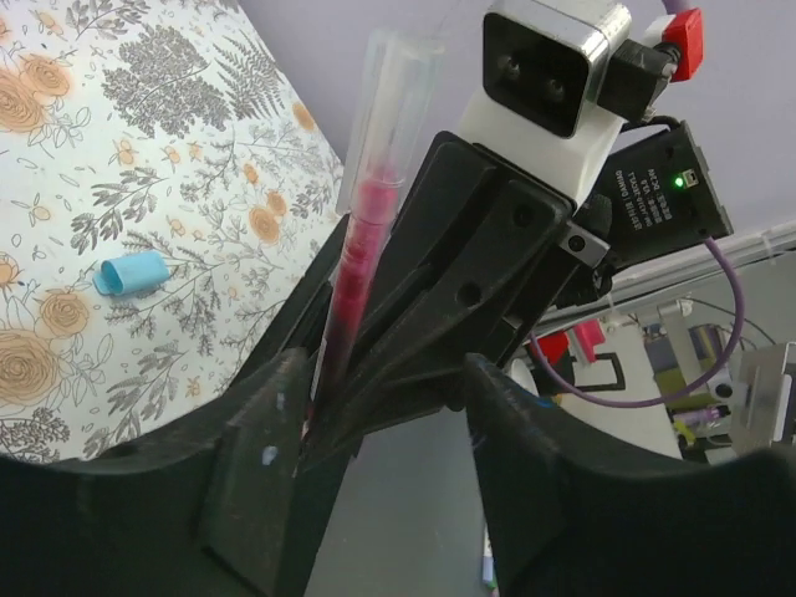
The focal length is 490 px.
### I'm wondering whether the light blue cap @ (137, 273) is less wide than 1.1 cm.
Options: No | Yes
No

